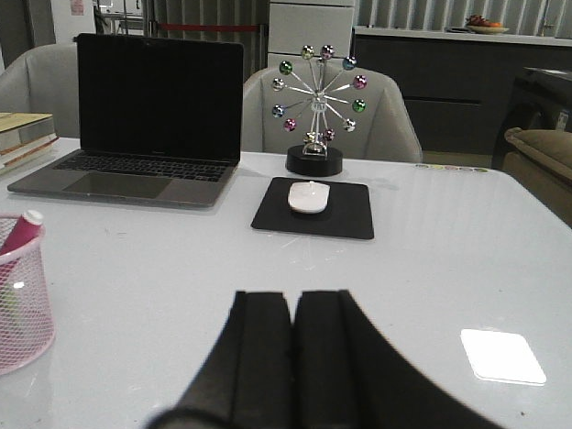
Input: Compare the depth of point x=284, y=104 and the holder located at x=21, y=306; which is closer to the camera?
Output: The holder located at x=21, y=306.
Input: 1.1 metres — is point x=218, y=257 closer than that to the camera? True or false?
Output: True.
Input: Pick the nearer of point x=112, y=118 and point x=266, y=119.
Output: Point x=112, y=118.
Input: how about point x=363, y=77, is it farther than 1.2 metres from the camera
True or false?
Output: False.
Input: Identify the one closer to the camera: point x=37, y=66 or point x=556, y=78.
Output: Point x=37, y=66.
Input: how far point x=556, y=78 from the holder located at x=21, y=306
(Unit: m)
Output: 1.999 metres.
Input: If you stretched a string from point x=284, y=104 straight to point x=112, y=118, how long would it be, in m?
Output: 0.396 metres.
